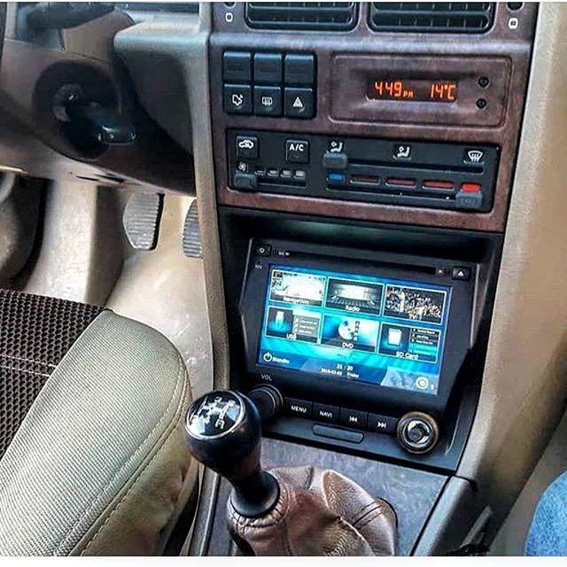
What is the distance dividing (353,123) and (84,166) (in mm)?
406

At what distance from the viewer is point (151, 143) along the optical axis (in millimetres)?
1081

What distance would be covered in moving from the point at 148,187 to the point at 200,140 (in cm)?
32

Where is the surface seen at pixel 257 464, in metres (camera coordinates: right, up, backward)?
(-0.02, -0.15, -0.73)

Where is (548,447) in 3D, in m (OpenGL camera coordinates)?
(0.38, -0.23, -1.24)

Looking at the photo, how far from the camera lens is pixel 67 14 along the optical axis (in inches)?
34.4

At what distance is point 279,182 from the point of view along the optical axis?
0.94m

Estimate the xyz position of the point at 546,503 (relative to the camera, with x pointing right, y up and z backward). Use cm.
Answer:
(23, -20, -77)

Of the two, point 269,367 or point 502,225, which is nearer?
point 502,225

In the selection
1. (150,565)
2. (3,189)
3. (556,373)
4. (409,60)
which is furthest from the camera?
(3,189)

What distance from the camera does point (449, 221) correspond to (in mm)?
883

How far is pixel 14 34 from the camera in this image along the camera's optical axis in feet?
2.87

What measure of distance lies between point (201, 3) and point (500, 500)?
0.67 meters

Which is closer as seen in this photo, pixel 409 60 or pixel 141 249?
pixel 409 60

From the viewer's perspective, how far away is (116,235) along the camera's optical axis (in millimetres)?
1593

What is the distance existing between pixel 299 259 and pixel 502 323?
0.80 ft

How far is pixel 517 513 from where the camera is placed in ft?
4.00

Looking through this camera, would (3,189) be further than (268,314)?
Yes

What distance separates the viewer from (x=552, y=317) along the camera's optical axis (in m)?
0.91

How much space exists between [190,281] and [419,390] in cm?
64

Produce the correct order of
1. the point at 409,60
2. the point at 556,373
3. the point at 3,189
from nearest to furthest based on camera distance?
1. the point at 409,60
2. the point at 556,373
3. the point at 3,189

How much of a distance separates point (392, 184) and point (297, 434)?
32cm

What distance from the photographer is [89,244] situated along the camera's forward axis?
1564mm
